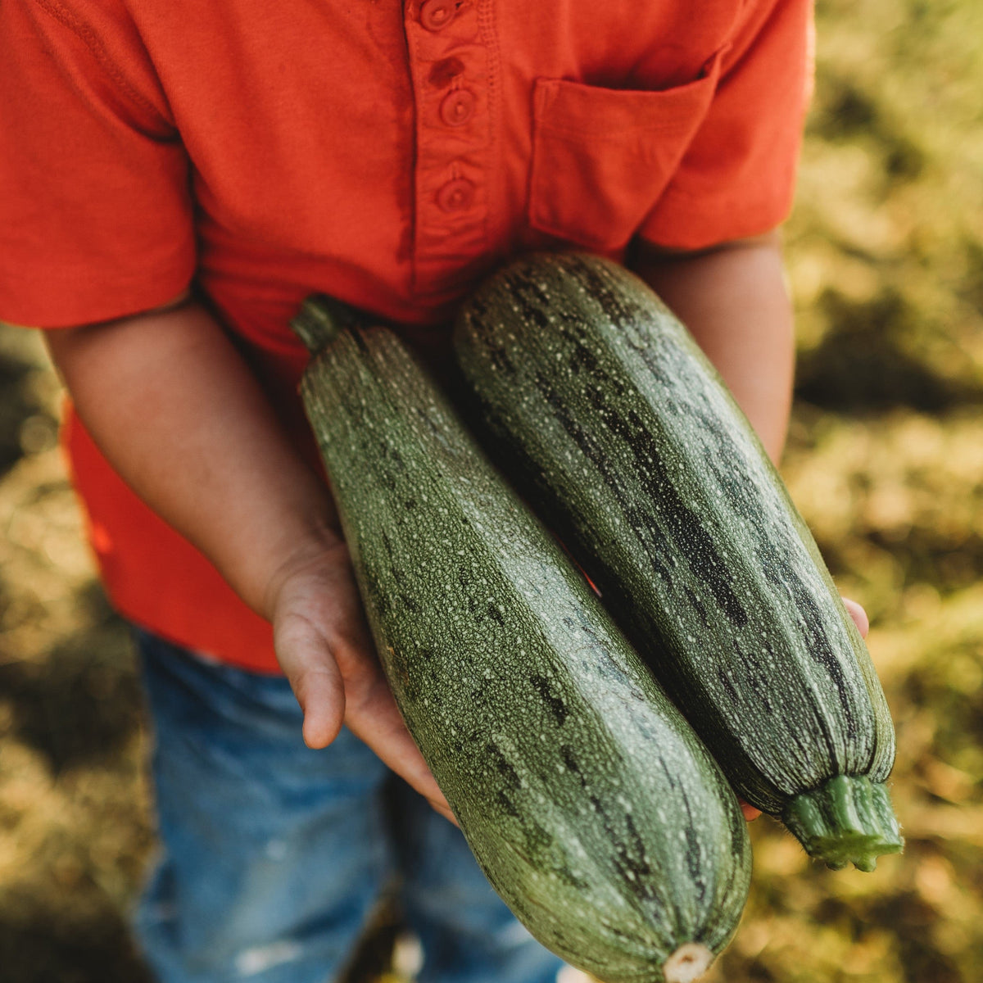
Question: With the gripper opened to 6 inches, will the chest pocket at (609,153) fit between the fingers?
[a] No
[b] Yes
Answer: b

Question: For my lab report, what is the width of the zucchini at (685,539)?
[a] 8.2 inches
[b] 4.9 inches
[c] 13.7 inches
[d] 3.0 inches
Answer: d

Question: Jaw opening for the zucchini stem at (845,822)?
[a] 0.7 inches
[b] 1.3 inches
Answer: b

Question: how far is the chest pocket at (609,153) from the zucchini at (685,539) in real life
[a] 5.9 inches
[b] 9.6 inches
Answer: a

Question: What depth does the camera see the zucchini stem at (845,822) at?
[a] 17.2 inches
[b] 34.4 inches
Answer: a

